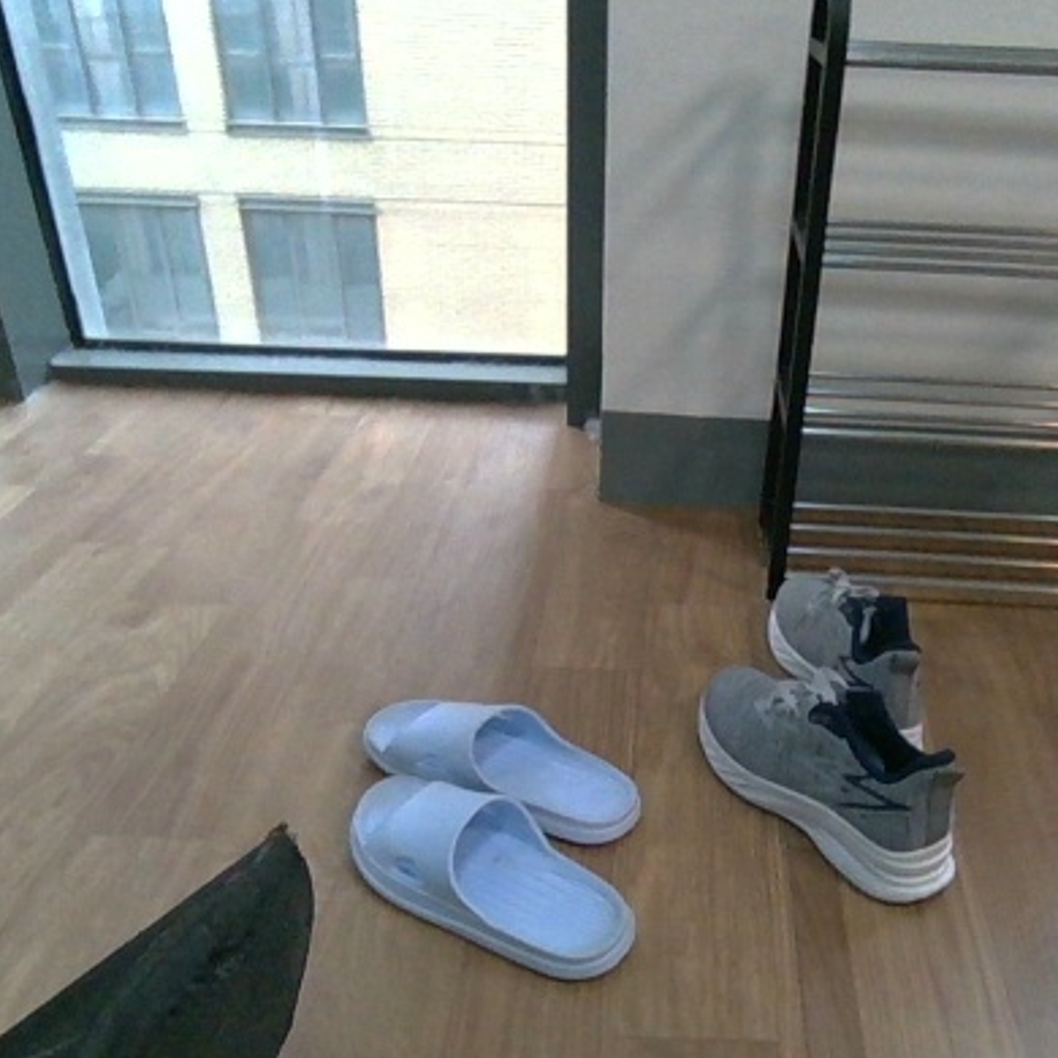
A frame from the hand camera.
**Question:** Please estimate the real-world length of the grey knit sneaker at (817, 755), taking its longest visible dimension.
(A) 5.3 centimetres
(B) 24.2 centimetres
(C) 51.7 centimetres
(D) 11.3 centimetres
**Answer:** (B) 24.2 centimetres

**Question:** Please work out how wide the grey knit sneaker at (817, 755) is.
(A) 11.7 centimetres
(B) 24.5 centimetres
**Answer:** (A) 11.7 centimetres

**Question:** Depth of the grey knit sneaker at (817, 755) from the viewer?
(A) 41.0 centimetres
(B) 83.8 centimetres
**Answer:** (B) 83.8 centimetres

